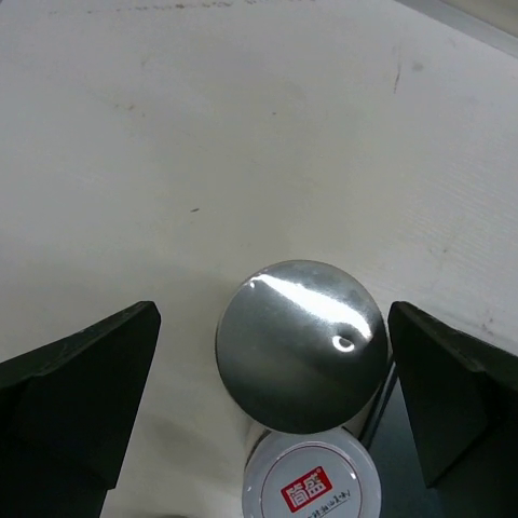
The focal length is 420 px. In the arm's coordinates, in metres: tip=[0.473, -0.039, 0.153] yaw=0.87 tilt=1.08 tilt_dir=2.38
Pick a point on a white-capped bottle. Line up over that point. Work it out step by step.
White-capped bottle: at (313, 488)
Spot straight below the gripper: (272, 311)
Offset right in the image ≈ 0.021 m
Offset up in the image ≈ -0.071 m
Image right, in the arm's axes = (cos(yaw), sin(yaw)) = (cos(0.87), sin(0.87)) = (0.645, 0.764)
Image up, in the arm's axes = (-sin(yaw), cos(yaw)) = (-0.764, 0.645)
Move = offset right · image right + offset up · image up = 0.021 · (0.645, 0.764) + (-0.071) · (-0.764, 0.645) = (0.068, -0.030) m
Target = tip + move = (0.473, -0.039) + (0.068, -0.030) = (0.541, -0.069) m
Distance to move = √(0.068² + (-0.030)²) = 0.074 m
Lined up before the move (within 0.02 m)? 0.074 ≥ 0.02, so no
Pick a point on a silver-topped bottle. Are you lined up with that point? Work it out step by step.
Silver-topped bottle: at (302, 345)
Spot straight below the gripper: (272, 311)
Offset right in the image ≈ 0.008 m
Offset up in the image ≈ -0.011 m
Image right, in the arm's axes = (cos(yaw), sin(yaw)) = (cos(0.87), sin(0.87)) = (0.645, 0.764)
Image up, in the arm's axes = (-sin(yaw), cos(yaw)) = (-0.764, 0.645)
Move = offset right · image right + offset up · image up = 0.008 · (0.645, 0.764) + (-0.011) · (-0.764, 0.645) = (0.014, -0.001) m
Target = tip + move = (0.473, -0.039) + (0.014, -0.001) = (0.487, -0.040) m
Distance to move = √(0.014² + (-0.001)²) = 0.014 m
Lined up (within 0.02 m)? 0.014 < 0.02, so yes
